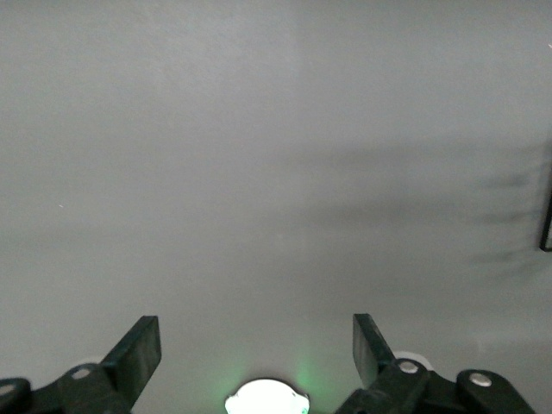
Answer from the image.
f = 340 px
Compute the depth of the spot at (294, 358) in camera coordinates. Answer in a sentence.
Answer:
Looking through the camera, the spot at (294, 358) is about 0.702 m away.
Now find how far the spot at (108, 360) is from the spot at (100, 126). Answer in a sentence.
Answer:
In the real scene, the spot at (100, 126) and the spot at (108, 360) are separated by 0.514 m, point to point.
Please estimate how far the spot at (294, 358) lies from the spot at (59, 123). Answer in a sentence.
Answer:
The distance separating the spot at (294, 358) and the spot at (59, 123) is roughly 0.619 m.
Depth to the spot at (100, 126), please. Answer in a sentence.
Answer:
The spot at (100, 126) has a depth from the camera of 0.537 m.
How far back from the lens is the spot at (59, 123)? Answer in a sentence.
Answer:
Seen from the camera, the spot at (59, 123) lies at a depth of 0.536 m.
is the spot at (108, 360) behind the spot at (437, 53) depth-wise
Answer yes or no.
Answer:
No.
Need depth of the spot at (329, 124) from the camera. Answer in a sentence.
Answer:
In camera coordinates, the spot at (329, 124) has a depth of 0.528 m.
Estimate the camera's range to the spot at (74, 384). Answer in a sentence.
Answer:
The range from the camera to the spot at (74, 384) is 0.102 m.
